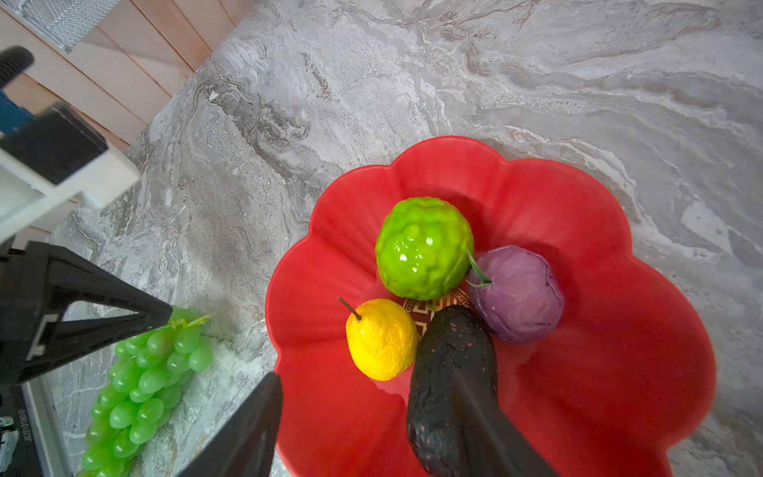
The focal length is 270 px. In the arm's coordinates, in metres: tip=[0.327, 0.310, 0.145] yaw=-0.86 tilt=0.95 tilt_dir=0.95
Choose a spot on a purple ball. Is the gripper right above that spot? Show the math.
Purple ball: at (518, 293)
Where the gripper would land: (412, 376)
Gap right in the picture ≈ 0.073 m
Gap up in the picture ≈ 0.042 m
Picture right, in the arm's axes = (cos(yaw), sin(yaw)) = (cos(-0.86), sin(-0.86)) = (0.652, -0.758)
Picture up, in the arm's axes = (-sin(yaw), cos(yaw)) = (0.758, 0.652)
Move = gap right × picture right + gap up × picture up = 0.073 × (0.652, -0.758) + 0.042 × (0.758, 0.652) = (0.079, -0.028) m
Goal = tip + move = (0.327, 0.310) + (0.079, -0.028) = (0.406, 0.282) m
Distance to move = √(0.079² + (-0.028)²) = 0.084 m
Lined up (within 0.02 m)? 0.084 ≥ 0.02, so no
